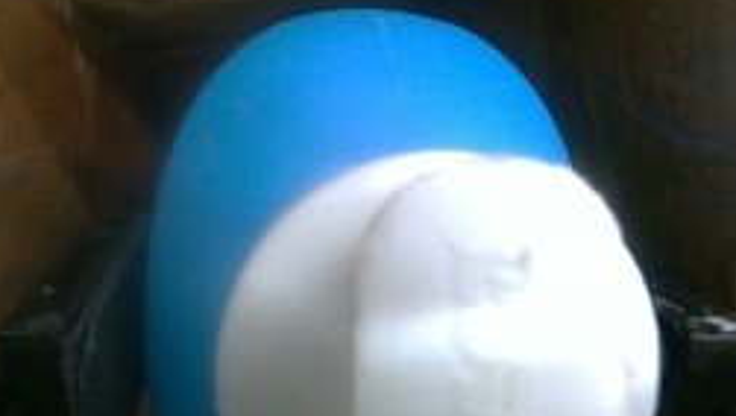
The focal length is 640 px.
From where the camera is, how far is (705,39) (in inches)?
3.30

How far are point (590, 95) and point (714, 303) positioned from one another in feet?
0.147

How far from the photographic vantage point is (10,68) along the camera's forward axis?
0.095 meters

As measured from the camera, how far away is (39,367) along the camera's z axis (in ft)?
0.199

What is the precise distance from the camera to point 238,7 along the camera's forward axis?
16.6 cm

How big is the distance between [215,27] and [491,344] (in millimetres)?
153

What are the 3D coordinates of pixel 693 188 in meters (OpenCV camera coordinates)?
(0.042, -0.002, 0.090)

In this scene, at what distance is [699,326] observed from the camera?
7.1 cm

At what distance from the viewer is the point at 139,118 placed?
177 mm

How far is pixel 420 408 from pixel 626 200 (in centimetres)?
4.9

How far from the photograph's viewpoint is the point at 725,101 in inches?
3.24

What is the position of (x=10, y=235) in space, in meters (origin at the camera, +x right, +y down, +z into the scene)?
(-0.046, 0.004, 0.076)

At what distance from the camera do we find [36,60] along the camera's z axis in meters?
0.106

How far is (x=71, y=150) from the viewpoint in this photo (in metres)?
0.117

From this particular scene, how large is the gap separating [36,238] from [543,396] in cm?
6.7

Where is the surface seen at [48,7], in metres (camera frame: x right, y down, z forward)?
(-0.061, -0.038, 0.114)
